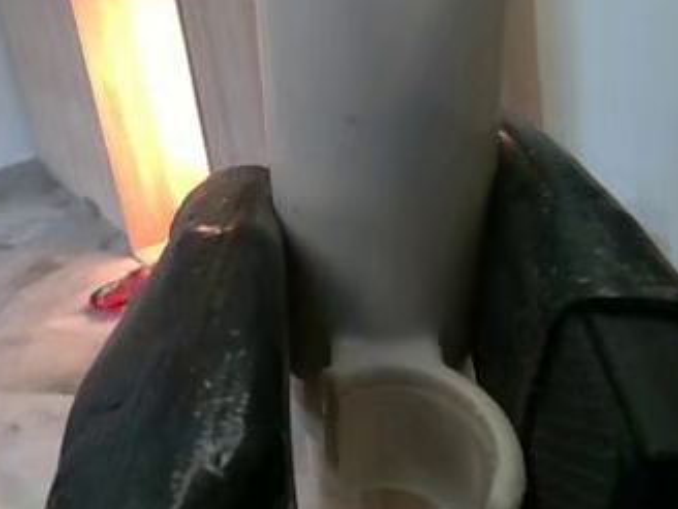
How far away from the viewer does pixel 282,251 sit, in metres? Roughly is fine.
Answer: 0.08
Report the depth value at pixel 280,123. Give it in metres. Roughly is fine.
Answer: 0.08
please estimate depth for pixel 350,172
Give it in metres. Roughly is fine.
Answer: 0.07
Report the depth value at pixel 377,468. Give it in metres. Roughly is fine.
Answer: 0.08
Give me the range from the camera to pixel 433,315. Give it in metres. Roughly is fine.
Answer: 0.08
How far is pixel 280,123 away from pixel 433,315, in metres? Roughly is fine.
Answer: 0.02
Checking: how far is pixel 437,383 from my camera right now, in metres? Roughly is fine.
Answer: 0.07
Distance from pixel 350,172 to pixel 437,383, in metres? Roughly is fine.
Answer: 0.02
